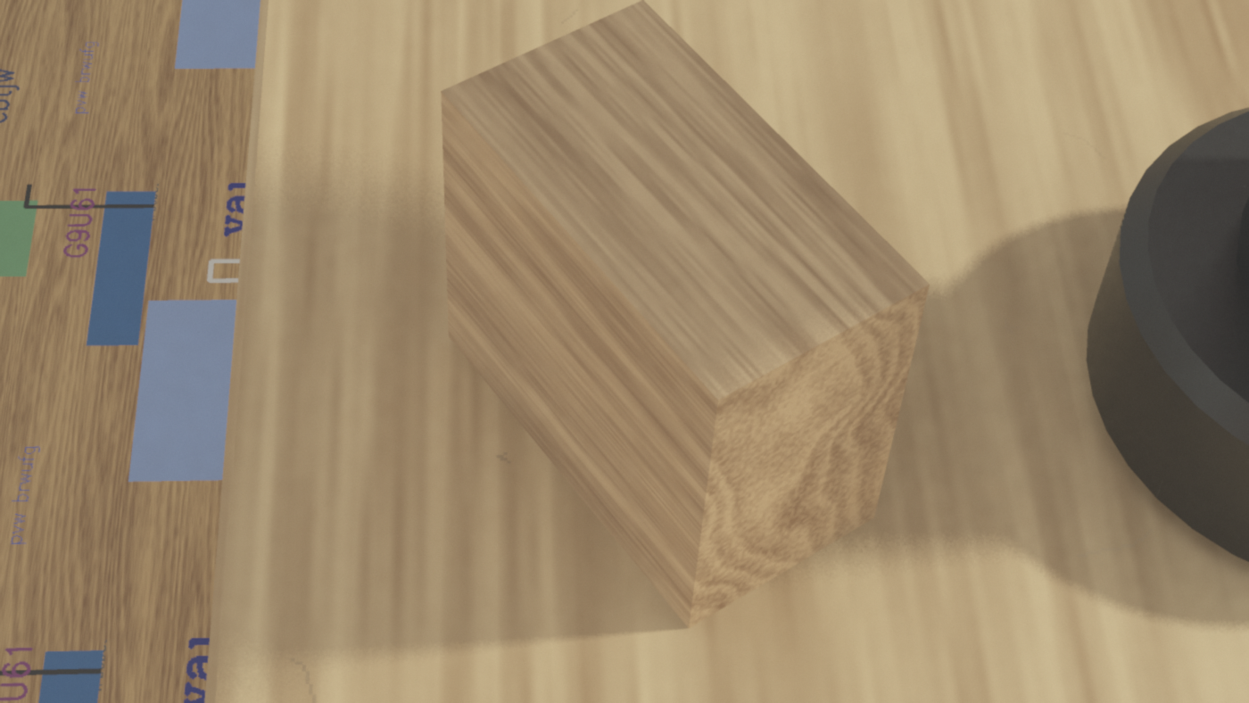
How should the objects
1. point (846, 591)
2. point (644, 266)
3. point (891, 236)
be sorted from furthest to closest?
point (891, 236)
point (846, 591)
point (644, 266)

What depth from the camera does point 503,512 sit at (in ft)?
1.223

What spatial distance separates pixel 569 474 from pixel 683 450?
0.050 meters

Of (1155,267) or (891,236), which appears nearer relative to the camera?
(1155,267)

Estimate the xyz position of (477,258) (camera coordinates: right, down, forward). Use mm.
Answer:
(-25, -16, 366)

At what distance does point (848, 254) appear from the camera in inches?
12.96

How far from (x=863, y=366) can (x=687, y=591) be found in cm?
5.0

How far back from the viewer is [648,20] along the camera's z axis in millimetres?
359

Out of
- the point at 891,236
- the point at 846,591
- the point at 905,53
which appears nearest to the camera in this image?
the point at 846,591

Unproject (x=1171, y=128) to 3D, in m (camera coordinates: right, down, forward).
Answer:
(0.111, -0.045, 0.438)

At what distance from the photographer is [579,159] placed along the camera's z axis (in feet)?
1.112

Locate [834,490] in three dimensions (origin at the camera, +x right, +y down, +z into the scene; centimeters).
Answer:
(3.5, 2.3, 35.7)

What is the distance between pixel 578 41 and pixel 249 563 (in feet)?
0.338

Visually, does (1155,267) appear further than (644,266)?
Yes

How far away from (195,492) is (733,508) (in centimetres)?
80.3

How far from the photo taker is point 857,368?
1.086 ft

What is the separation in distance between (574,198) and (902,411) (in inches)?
3.45

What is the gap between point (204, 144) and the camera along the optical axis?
1256 mm

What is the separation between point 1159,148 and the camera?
43.4 centimetres

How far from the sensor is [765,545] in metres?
0.356

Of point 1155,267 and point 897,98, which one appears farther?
point 897,98

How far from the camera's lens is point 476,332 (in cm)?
38.3

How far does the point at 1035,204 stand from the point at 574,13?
0.104 metres
